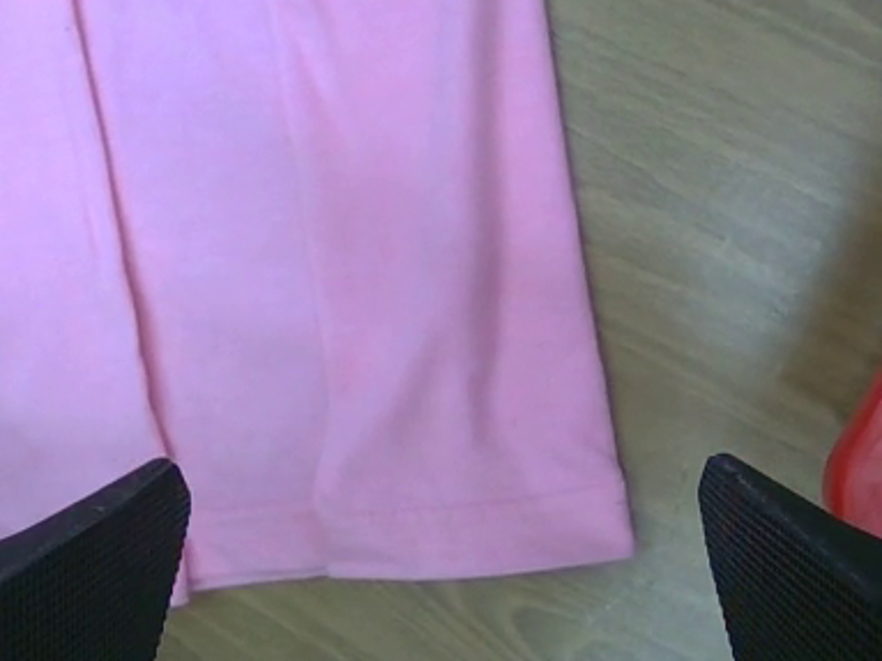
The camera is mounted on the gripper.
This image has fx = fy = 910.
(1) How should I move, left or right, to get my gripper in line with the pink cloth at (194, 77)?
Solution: left
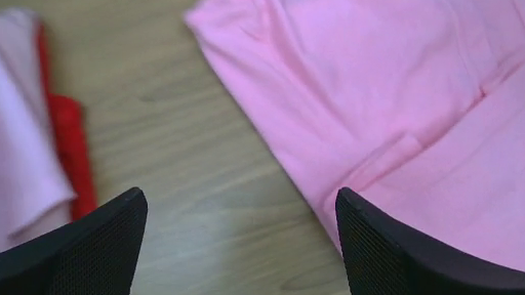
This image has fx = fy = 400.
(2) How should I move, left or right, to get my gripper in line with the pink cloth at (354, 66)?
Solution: right
